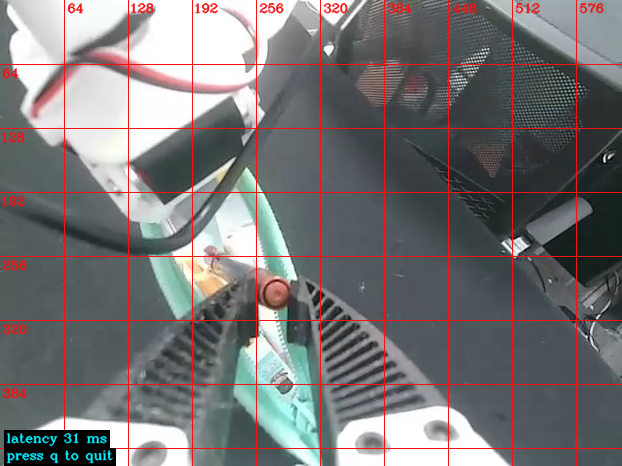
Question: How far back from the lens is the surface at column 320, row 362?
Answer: ~9.8 centimeters

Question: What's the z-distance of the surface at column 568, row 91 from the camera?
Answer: ~45.5 centimeters

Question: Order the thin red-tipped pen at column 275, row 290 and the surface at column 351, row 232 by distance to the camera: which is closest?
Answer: the thin red-tipped pen at column 275, row 290

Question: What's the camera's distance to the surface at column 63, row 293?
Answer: ~31.1 centimeters

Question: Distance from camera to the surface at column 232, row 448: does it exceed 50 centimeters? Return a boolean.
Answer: false

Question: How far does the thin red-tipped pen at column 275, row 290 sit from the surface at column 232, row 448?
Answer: ~20.1 centimeters

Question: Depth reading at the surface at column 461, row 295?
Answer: ~41.6 centimeters

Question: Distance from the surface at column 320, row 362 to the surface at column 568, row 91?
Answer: ~47.7 centimeters

